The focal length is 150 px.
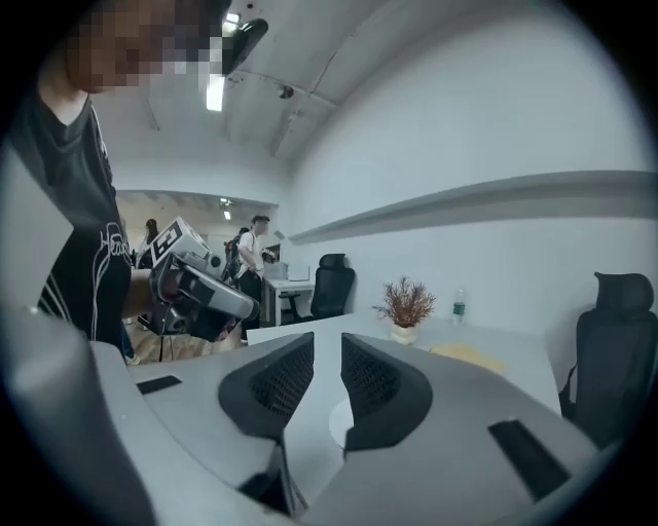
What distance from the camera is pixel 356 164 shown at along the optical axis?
4.257ft

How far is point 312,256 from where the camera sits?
224.6 cm

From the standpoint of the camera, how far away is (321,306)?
1.17 m

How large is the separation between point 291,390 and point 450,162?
1079 millimetres

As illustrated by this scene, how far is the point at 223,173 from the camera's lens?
2211 millimetres

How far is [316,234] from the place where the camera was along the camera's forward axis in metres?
2.18

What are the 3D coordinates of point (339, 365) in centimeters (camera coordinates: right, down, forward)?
(3.6, 33.7, 44.1)

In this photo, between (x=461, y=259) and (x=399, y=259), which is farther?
(x=399, y=259)

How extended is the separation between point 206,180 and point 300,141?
1.75 m

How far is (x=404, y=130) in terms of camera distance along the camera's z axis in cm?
85.9

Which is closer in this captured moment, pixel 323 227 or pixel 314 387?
pixel 314 387

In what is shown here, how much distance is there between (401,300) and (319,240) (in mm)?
1646

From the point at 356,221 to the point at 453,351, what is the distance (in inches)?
51.48

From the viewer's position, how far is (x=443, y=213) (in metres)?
0.82

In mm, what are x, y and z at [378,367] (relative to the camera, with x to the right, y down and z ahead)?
(28, 59, 73)

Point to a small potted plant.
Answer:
[405,305]

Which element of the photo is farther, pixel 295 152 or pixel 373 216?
pixel 295 152

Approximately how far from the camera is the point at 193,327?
6.70 inches

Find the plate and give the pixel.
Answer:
(336, 422)
